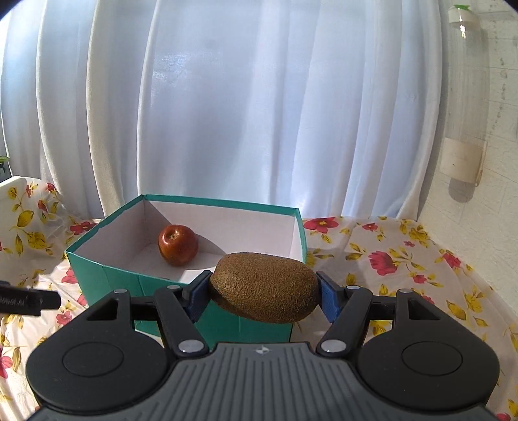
How far do you reckon the box located at (107, 269) is from the brown kiwi located at (264, 287) (cm)? No need to be exact. Just the number.
Answer:
20
Check which of the brown kiwi and the apple is farther from the camera.
Answer:
apple
What distance is the box from the camera at (cm)? No need to be exact. Just the number.
Answer:
22
What is the longest dimension of the brown kiwi (cm)? No need to be exact. Just the number.
Answer:
6
